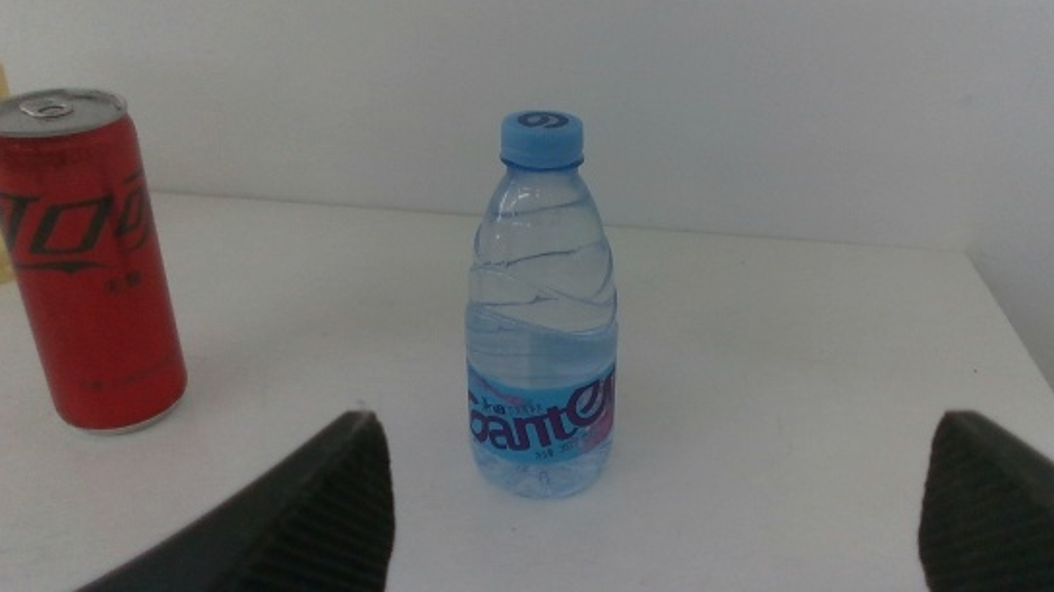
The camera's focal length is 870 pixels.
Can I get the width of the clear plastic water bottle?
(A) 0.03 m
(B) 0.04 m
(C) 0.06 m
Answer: C
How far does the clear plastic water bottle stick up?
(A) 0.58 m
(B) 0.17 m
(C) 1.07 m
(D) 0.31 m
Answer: B
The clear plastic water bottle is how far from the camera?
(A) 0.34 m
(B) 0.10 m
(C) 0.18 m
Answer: A
